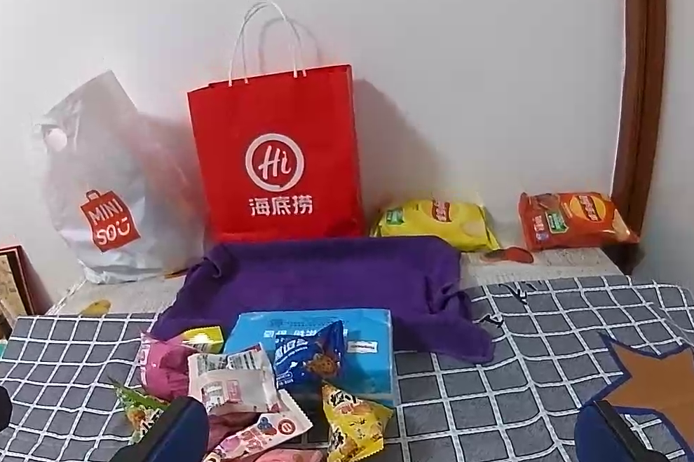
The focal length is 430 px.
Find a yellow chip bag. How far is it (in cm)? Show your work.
Location: (459, 222)
Endpoints: (382, 215), (491, 230)
Size in pixels = √((491 - 382)² + (230 - 215)²) = 110 px
True size ≈ 16.6 cm
Distance from the camera = focal length · true size / size in pixels = 430 · 16.6 / 110 = 64.9 cm
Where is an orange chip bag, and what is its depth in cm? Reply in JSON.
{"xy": [556, 220], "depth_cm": 64.6}
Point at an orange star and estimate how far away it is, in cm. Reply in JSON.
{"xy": [665, 383], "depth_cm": 36.4}
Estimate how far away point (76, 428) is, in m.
0.33
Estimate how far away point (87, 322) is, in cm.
47.5
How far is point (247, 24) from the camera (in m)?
0.54
